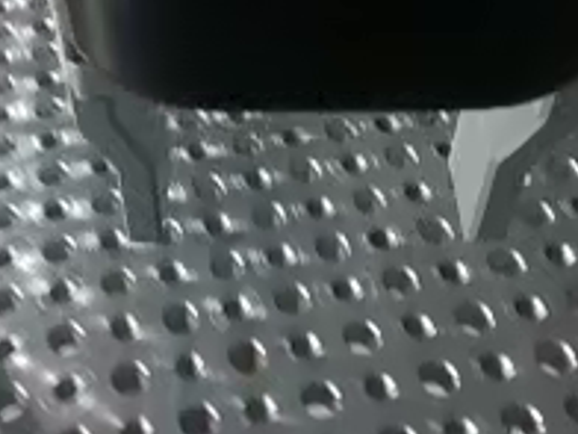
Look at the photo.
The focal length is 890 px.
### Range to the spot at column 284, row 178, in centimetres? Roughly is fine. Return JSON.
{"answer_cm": 25}

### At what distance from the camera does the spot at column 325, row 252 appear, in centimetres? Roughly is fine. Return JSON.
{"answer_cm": 24}

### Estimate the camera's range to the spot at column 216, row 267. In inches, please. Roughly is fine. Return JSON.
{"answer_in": 9}

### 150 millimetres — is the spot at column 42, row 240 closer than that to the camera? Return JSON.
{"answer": false}

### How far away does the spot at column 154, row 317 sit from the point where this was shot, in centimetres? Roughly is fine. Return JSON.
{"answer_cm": 22}

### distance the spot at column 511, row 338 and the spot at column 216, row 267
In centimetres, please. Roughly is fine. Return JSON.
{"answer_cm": 7}

